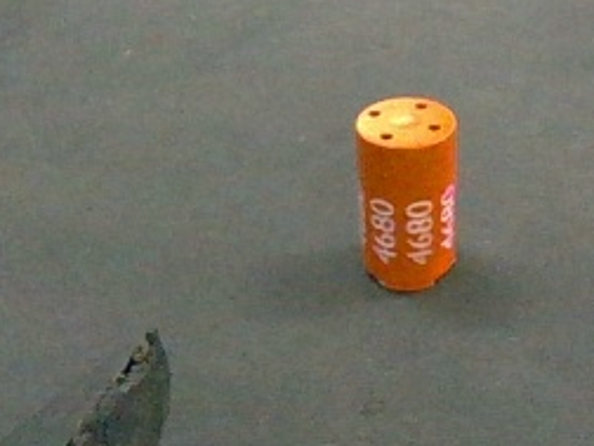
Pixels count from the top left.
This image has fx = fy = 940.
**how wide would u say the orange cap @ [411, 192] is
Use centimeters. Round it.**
4 cm

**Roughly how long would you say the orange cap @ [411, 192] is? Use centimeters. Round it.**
9 cm

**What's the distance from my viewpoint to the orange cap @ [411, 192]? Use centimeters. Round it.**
41 cm

